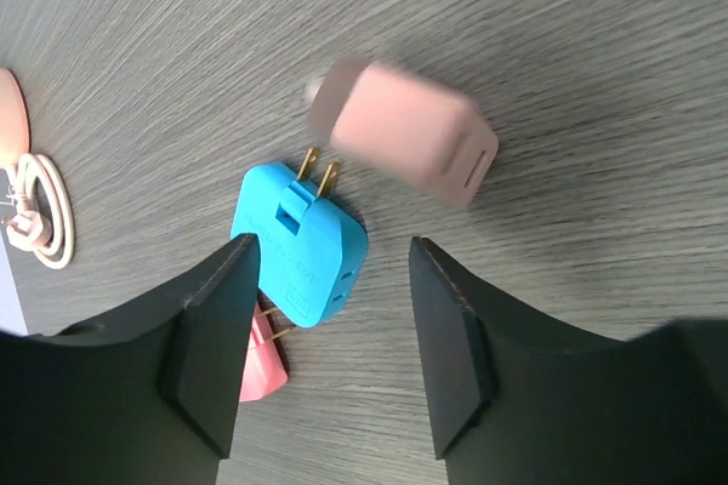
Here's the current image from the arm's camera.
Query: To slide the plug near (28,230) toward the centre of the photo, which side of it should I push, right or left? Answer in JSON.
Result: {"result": "left"}
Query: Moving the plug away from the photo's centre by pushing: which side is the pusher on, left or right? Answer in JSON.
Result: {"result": "right"}
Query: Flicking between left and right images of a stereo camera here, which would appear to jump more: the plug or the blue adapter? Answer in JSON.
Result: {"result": "the blue adapter"}
